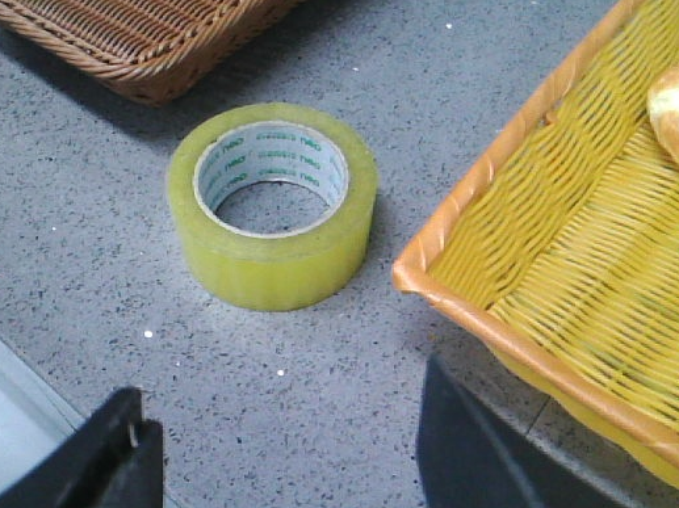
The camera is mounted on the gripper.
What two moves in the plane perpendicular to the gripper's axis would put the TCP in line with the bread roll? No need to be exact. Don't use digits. right twenty-two centimetres; up two centimetres
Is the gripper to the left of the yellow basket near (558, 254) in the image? yes
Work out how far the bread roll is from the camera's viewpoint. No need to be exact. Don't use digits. thirty-seven centimetres
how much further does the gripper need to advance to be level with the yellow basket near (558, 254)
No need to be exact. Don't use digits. twenty-three centimetres
